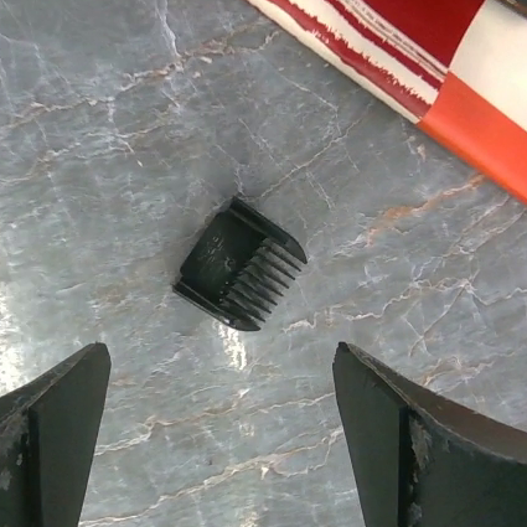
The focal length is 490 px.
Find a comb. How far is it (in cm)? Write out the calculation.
Position in the image: (242, 267)
Endpoints: (208, 312), (272, 222)
Size in the image = √((272 − 208)² + (312 − 222)²) = 110 px
Physical size ≈ 4.8 cm
Depth = focal length × physical size / size in the image = 490 × 4.8 / 110 = 21.4 cm
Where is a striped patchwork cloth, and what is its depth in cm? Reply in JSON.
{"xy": [522, 97], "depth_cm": 21.6}
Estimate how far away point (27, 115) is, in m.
0.197
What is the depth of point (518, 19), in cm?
20.9
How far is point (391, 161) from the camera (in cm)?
22.2
